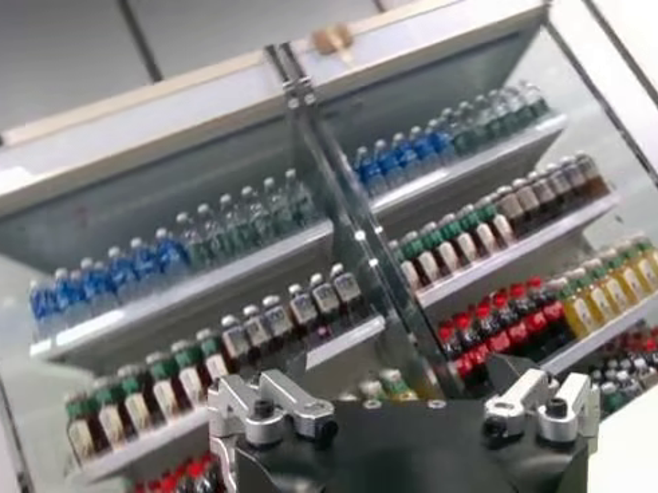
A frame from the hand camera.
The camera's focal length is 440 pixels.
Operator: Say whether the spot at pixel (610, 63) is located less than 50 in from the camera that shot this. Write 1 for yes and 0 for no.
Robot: 0
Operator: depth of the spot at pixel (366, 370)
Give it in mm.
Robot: 1498
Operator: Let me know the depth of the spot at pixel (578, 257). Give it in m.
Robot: 1.756
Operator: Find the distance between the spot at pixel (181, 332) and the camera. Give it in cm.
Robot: 151.7
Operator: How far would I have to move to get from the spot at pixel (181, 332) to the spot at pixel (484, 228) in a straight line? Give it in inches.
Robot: 42.0
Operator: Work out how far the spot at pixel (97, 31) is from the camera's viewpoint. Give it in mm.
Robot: 2307
